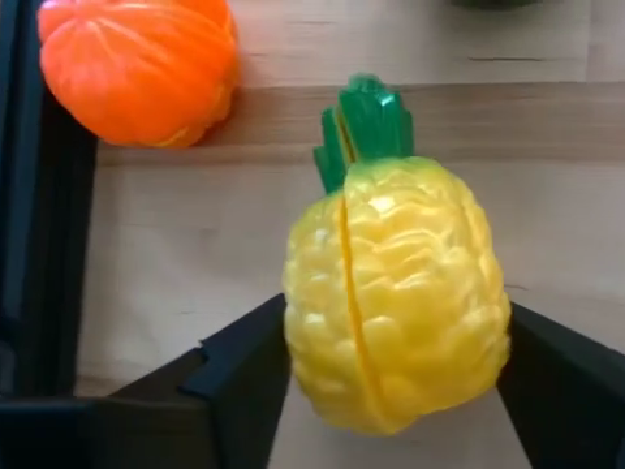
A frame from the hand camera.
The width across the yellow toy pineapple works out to 4.5 cm.
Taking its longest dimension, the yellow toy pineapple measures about 7.4 cm.
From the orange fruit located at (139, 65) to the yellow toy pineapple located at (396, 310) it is 8.3 cm.
